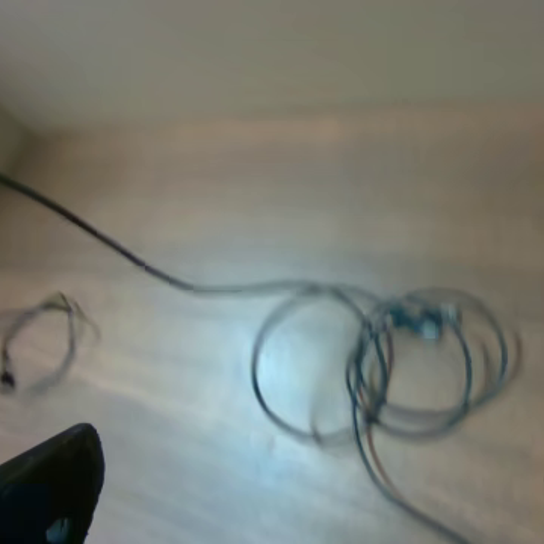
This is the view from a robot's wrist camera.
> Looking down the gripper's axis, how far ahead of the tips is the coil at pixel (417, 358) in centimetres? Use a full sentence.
The forward offset of the coil at pixel (417, 358) from the gripper's fingertips along the gripper's axis is 26.1 centimetres.
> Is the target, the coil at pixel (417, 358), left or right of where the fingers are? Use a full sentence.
The coil at pixel (417, 358) lies to the gripper's right.
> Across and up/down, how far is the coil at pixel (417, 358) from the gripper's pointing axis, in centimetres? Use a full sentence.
The sideways and vertical offset from the gripper's axis to the coil at pixel (417, 358) is 6.6 centimetres right and 15.9 centimetres down.
